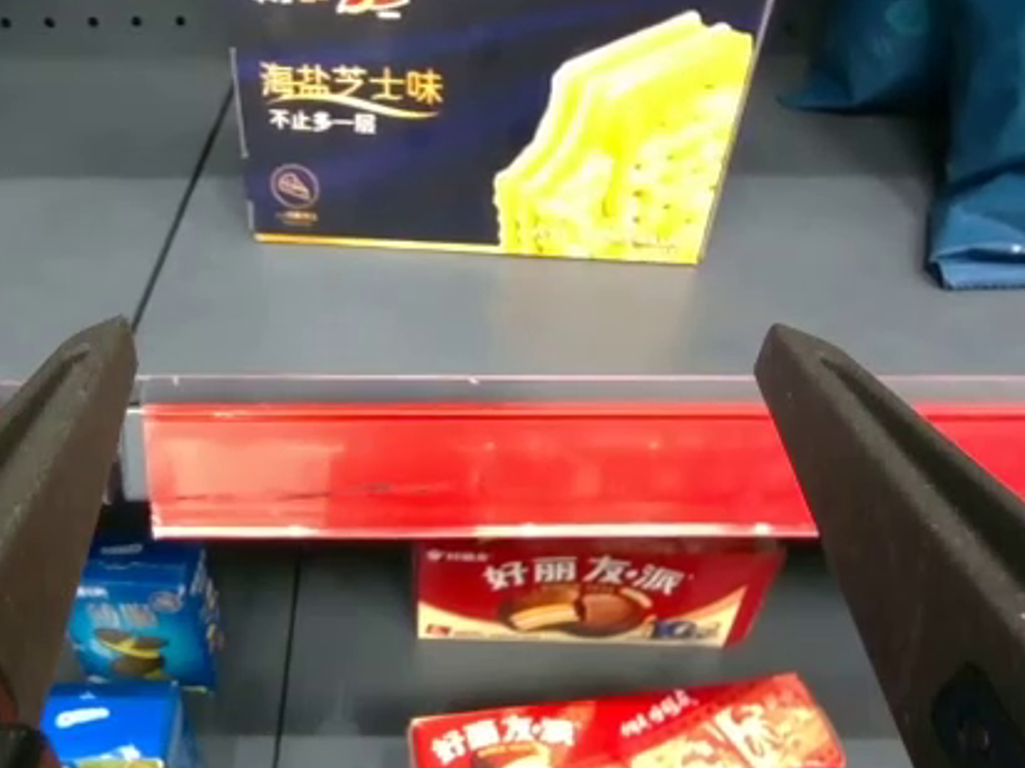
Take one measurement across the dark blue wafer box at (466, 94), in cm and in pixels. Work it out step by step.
Real span ≈ 17.1 cm
Opposite edges: (237, 94), (745, 94)
Span in pixels = 745 - 237 = 508 px
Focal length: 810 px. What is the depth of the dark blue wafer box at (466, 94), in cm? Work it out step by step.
Distance = focal length × real span / span in pixels = 810 × 17.1 / 508 = 27.3 cm
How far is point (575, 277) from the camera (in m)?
0.301
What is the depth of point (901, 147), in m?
0.391
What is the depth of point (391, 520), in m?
0.259
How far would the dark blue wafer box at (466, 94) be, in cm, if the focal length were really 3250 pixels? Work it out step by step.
Distance = focal length × real span / span in pixels = 3250 × 17.1 / 508 = 109.4 cm
